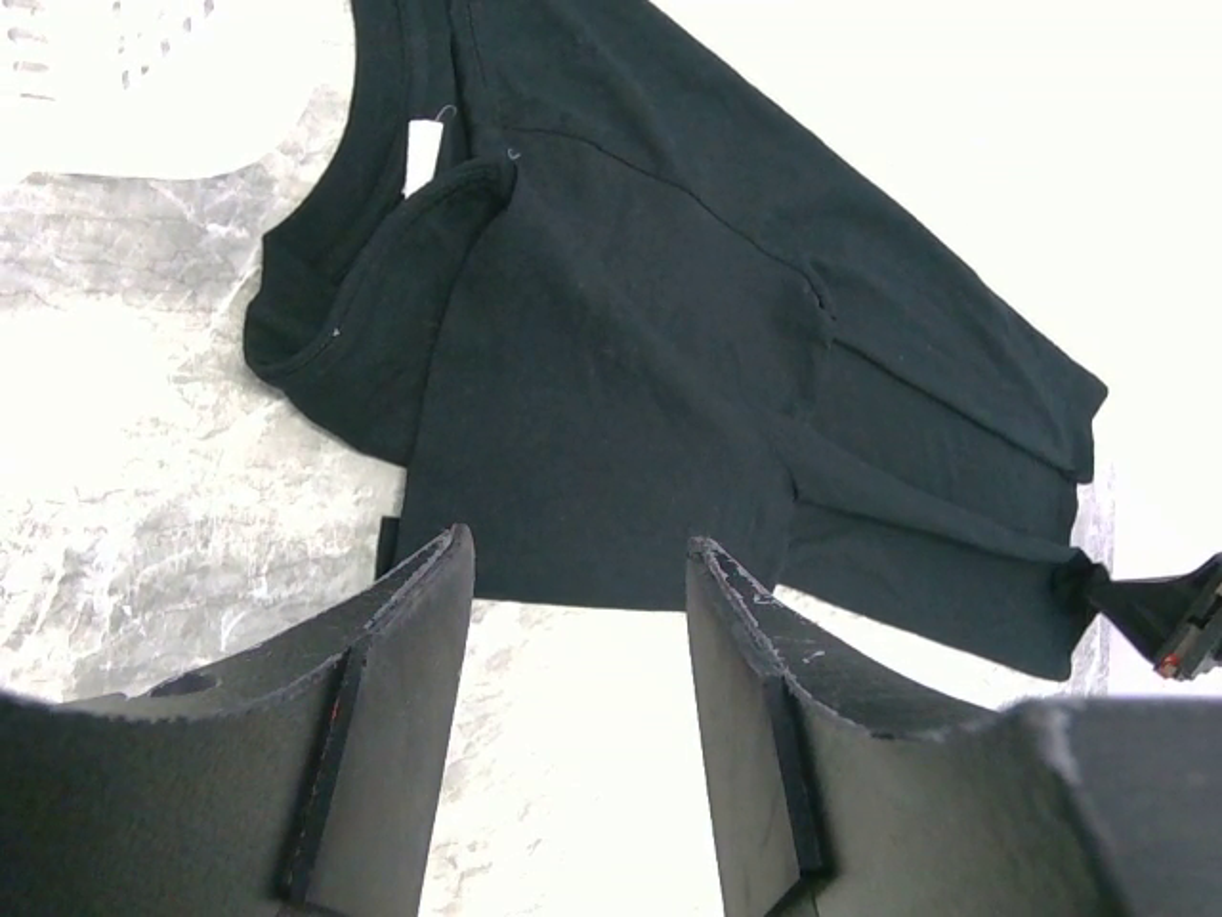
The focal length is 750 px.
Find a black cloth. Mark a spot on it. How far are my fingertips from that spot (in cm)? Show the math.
Where the fingertips would meet: at (578, 552), depth ≈ 14.9 cm
Black cloth: at (646, 325), depth ≈ 34.6 cm
Forward = object depth − fingertip depth = 34.6 − 14.9 = 19.7 cm
Right of the fingertips ≈ 2.3 cm
Down from the fingertips ≈ -8.1 cm
Straight-line distance = √(forward² + right² + down²) = √(19.7² + 2.3² + (-8.1)²) = 21.4 cm
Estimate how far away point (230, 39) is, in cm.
26.4
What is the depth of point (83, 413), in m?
0.238
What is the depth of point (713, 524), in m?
0.378
